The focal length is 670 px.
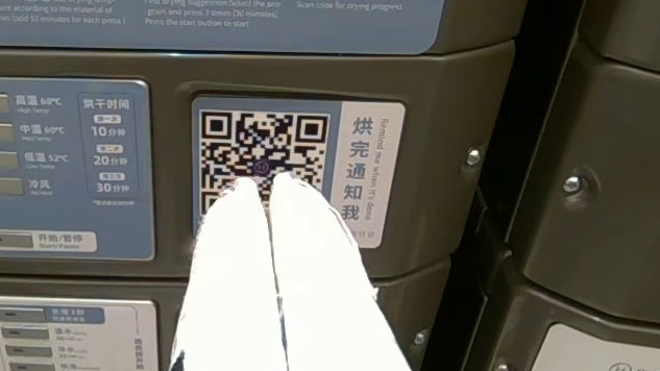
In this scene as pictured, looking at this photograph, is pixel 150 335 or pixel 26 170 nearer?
pixel 26 170

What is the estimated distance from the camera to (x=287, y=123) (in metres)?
0.33

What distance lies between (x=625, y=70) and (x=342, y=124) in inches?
4.99

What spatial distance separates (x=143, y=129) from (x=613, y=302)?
0.26 metres

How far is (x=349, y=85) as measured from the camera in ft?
1.06

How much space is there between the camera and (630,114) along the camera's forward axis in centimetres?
34.1

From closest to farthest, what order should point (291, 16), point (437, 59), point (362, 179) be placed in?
point (291, 16) < point (437, 59) < point (362, 179)

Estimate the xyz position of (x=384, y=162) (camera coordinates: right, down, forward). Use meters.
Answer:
(0.025, -0.011, 0.348)

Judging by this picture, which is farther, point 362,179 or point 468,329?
point 468,329

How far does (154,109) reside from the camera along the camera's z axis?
0.31 m

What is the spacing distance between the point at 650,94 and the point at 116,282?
27.7 cm

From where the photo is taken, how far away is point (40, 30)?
28.2 centimetres

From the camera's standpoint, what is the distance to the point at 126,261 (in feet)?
1.18

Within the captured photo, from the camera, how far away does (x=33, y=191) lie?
32.3 centimetres

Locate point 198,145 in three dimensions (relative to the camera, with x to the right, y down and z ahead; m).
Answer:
(-0.064, -0.020, 0.327)

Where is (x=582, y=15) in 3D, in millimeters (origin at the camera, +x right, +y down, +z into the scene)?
(115, -79, 347)

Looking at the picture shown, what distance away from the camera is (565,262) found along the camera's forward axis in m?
0.39

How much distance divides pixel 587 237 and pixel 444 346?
15.4 cm

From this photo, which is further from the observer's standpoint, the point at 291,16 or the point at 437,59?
the point at 437,59

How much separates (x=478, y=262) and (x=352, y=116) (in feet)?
0.53

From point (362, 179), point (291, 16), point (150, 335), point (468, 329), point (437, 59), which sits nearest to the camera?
point (291, 16)

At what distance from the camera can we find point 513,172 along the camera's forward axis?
40.7 cm

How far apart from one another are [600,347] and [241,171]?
8.77 inches
